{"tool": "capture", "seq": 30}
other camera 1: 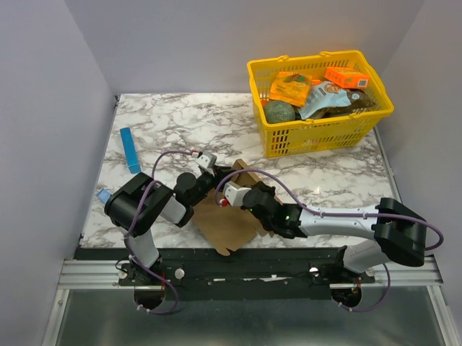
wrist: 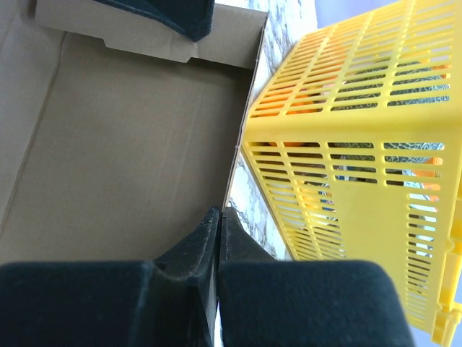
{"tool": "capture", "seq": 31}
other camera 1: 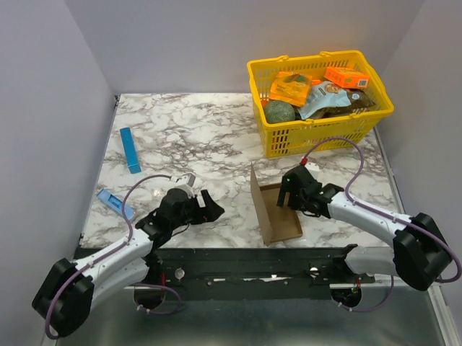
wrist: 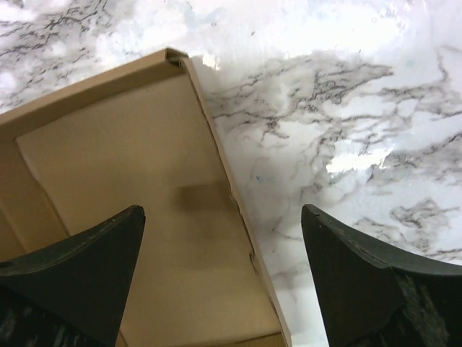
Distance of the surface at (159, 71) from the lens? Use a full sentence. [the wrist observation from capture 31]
Looking through the camera, the surface at (159, 71) is about 0.152m away.
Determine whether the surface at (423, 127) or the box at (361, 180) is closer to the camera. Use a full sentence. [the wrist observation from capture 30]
Of the surface at (423, 127) and the box at (361, 180), the camera is closer to the surface at (423, 127).
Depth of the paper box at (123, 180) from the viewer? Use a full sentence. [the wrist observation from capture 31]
Relative to the camera, the paper box at (123, 180) sits at a depth of 0.183m.
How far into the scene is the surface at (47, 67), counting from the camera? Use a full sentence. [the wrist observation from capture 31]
Relative to the camera, the surface at (47, 67) sits at a depth of 0.167m.
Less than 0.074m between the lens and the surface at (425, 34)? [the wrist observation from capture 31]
No
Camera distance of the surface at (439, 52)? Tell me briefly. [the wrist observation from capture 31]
Measured from the camera, the surface at (439, 52) is 0.140m away.
